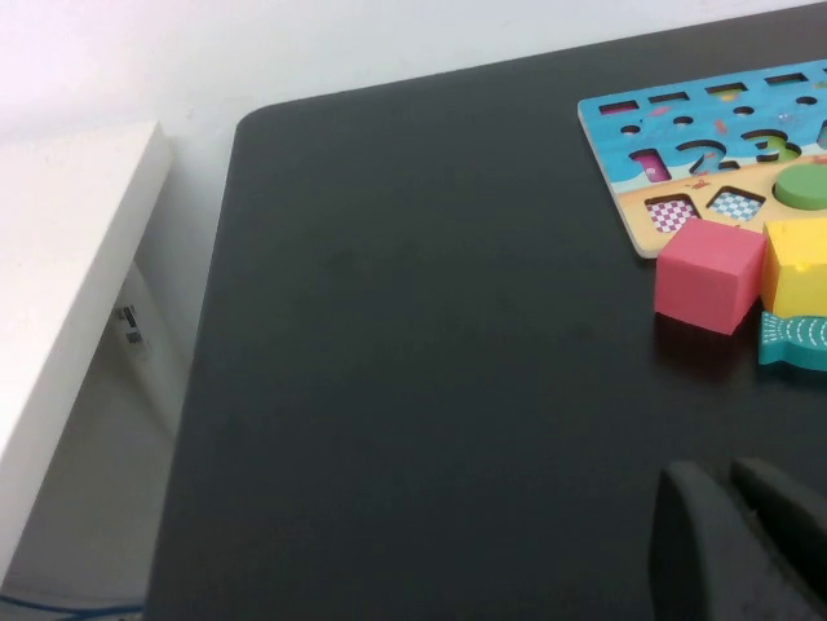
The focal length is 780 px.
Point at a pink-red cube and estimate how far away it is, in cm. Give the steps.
Position in the image: (711, 265)
Endpoints: (656, 261), (760, 288)
Span in the image = sqrt((760 - 656)**2 + (288 - 261)**2) = 107 px
Actual span ~ 5.1 cm
Depth = focal length * actual span / span in the image = 780 * 5.1 / 107 = 37.2 cm
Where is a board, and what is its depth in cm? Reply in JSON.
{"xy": [702, 148], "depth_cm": 50.4}
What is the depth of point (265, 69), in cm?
65.0
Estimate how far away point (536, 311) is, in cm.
40.9
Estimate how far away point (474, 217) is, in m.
0.49
